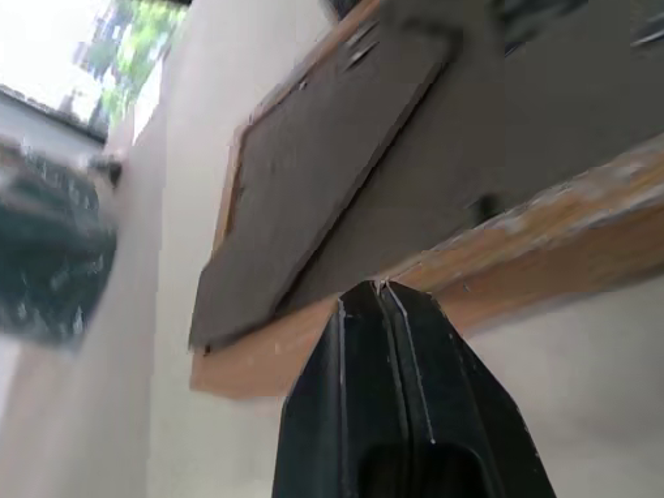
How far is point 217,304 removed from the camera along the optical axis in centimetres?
18.9

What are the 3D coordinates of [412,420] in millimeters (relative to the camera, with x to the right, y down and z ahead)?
(10, 21, 62)

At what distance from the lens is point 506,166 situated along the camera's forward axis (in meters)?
0.111

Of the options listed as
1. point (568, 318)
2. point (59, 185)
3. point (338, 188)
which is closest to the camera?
point (568, 318)

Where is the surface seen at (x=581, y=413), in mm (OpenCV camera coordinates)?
(50, 33, 101)

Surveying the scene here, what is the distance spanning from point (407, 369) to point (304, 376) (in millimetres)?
14

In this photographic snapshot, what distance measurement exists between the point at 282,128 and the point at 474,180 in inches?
5.15

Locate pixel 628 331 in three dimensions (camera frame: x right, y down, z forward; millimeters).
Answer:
(58, 16, 100)

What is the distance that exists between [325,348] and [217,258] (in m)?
0.151

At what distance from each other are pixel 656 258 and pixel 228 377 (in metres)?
0.131

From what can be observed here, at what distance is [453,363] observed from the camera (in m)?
0.070

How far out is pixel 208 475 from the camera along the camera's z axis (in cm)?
20.7

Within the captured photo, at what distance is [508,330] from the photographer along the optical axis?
11.2 centimetres

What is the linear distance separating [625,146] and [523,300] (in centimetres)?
3.6

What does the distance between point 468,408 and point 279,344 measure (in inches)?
3.40

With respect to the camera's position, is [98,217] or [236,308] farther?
[98,217]

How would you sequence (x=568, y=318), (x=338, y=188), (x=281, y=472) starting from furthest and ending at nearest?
(x=338, y=188)
(x=568, y=318)
(x=281, y=472)

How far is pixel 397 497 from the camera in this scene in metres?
0.062

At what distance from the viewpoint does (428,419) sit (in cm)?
6.2

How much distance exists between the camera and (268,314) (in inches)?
6.57

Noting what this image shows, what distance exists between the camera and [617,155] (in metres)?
0.090

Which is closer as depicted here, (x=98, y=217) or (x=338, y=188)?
(x=338, y=188)

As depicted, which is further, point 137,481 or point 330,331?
point 137,481
